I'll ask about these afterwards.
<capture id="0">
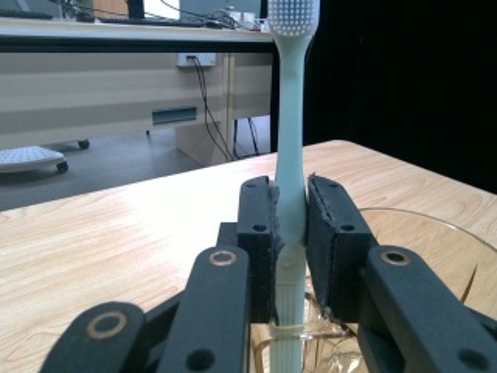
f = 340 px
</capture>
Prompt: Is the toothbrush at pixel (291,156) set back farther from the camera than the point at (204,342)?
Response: Yes

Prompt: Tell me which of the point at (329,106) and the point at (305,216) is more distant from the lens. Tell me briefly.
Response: The point at (329,106), by depth.

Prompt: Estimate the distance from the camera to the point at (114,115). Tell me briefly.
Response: Roughly 1376 millimeters from the viewpoint.

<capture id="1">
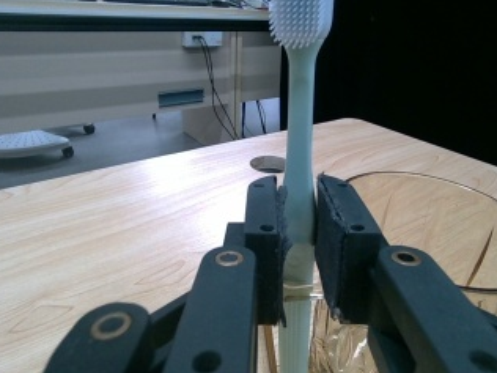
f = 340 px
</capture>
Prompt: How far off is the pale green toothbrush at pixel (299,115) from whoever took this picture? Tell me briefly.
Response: About 95 millimeters.

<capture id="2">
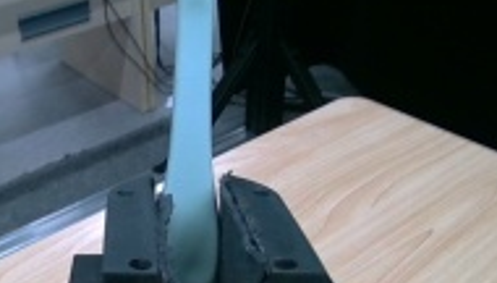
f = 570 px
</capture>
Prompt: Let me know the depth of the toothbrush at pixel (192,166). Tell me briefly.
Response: Looks like 103 millimeters.

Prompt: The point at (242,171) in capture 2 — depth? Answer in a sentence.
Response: It's about 516 millimeters away.

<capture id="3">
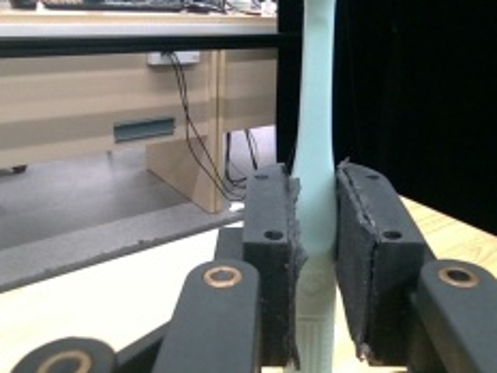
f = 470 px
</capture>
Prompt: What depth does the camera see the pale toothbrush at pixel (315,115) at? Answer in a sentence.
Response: I'd estimate 99 millimeters.

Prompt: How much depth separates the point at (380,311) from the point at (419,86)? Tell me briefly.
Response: 1281 millimeters behind.

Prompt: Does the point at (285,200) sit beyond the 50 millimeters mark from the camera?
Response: Yes

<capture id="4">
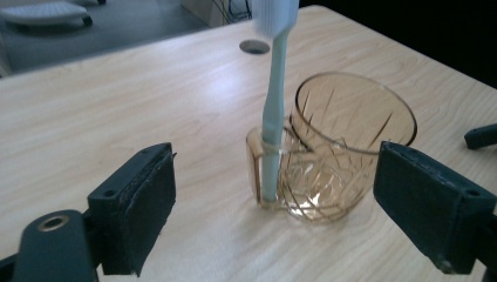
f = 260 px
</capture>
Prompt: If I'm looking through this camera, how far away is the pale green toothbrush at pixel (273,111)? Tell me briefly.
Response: 141 millimeters or so.

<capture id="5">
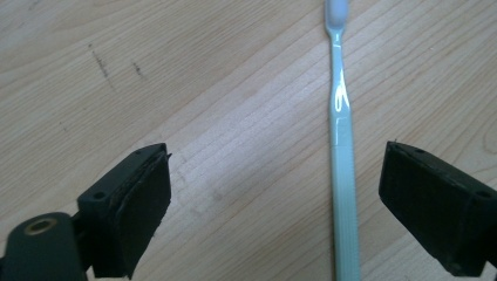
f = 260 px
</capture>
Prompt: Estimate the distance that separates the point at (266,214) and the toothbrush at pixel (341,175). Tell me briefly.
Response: Somewhere around 50 millimeters.

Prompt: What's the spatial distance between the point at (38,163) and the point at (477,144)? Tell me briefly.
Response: Around 277 millimeters, point to point.

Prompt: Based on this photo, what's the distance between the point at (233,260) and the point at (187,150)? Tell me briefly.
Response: Roughly 72 millimeters.

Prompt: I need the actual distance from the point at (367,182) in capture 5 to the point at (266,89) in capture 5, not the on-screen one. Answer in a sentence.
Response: It comes to 84 millimeters.

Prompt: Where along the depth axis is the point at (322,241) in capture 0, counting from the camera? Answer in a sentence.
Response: It's roughly 84 millimeters from the lens.

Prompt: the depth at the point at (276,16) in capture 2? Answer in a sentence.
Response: I'd estimate 1512 millimeters.

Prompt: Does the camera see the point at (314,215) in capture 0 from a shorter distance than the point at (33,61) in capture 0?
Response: Yes

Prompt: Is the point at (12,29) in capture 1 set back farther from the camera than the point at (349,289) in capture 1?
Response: Yes

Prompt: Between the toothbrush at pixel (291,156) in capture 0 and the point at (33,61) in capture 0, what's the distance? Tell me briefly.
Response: ~1354 millimeters

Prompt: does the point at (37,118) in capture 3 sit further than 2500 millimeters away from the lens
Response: No

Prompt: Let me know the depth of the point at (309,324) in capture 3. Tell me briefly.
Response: About 105 millimeters.

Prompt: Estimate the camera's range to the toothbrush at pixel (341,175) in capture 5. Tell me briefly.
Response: Somewhere near 149 millimeters.

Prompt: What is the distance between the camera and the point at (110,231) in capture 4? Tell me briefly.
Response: 63 millimeters from the camera.

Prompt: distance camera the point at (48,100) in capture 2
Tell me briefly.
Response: Approximately 1880 millimeters.

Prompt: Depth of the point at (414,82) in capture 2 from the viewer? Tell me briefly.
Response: Approximately 1504 millimeters.

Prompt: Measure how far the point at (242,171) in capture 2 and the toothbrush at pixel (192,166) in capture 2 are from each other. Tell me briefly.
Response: Around 414 millimeters, point to point.

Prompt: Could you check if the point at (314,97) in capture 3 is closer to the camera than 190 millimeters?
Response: Yes

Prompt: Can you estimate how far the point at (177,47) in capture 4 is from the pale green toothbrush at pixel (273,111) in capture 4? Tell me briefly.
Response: Roughly 306 millimeters.

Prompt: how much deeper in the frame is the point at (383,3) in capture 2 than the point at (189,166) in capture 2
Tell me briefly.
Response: Just about 1399 millimeters.

